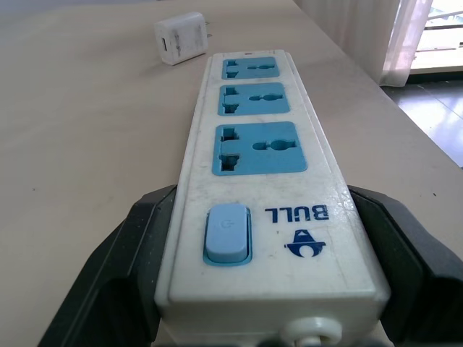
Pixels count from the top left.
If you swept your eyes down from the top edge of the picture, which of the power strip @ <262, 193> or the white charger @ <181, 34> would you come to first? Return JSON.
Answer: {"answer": "the white charger"}
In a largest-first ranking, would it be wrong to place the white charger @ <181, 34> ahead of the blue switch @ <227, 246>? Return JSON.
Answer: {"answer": "no"}
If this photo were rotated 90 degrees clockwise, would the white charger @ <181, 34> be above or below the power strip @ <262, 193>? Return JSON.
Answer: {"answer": "above"}
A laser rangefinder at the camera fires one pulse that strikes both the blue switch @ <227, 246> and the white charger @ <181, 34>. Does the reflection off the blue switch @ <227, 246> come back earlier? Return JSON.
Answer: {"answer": "yes"}
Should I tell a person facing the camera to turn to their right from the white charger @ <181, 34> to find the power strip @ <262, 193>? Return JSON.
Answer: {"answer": "no"}
